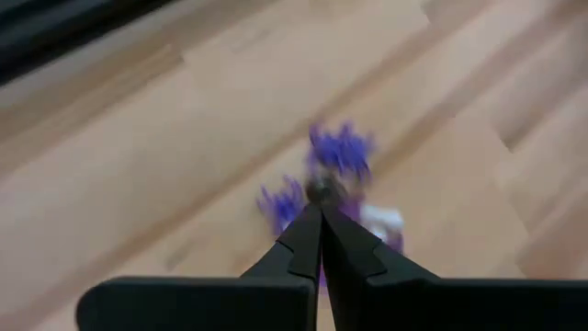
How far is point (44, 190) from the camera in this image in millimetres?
127

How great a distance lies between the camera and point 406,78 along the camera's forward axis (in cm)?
17.8

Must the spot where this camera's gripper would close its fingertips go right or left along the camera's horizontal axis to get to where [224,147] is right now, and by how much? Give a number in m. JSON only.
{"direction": "left", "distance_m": 0.045}

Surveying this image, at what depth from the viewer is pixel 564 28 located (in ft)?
0.708

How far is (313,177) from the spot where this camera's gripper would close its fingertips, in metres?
0.049

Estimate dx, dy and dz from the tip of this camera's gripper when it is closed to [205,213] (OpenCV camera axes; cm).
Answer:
(-5.4, 0.3, 3.3)

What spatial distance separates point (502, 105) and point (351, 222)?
172mm

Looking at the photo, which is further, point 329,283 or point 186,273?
point 186,273

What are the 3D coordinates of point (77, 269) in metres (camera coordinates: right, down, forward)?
(-0.095, 0.044, 0.128)

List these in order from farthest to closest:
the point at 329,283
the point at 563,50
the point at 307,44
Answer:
the point at 563,50 > the point at 307,44 > the point at 329,283

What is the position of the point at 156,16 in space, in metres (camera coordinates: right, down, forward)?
(-0.069, -0.075, 0.145)

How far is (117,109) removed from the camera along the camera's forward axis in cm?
13.7

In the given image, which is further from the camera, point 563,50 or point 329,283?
point 563,50

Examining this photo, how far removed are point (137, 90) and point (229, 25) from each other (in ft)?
0.187

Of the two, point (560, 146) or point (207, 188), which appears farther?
point (560, 146)

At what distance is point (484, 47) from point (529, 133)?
0.215 feet

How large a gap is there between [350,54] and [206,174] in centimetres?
10.4

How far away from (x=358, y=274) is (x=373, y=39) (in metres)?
0.154

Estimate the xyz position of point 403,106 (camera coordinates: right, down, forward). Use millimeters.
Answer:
(64, -37, 176)

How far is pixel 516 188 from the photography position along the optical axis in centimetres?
19.1

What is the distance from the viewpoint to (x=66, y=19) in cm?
12.6

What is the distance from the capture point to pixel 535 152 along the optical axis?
19.8cm

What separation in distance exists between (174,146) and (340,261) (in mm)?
103

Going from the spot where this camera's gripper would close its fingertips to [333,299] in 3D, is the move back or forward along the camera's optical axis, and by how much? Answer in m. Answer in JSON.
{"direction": "back", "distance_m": 0.027}

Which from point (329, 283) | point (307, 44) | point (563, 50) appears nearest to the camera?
point (329, 283)

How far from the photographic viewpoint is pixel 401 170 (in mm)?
171

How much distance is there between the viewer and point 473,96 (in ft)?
0.622
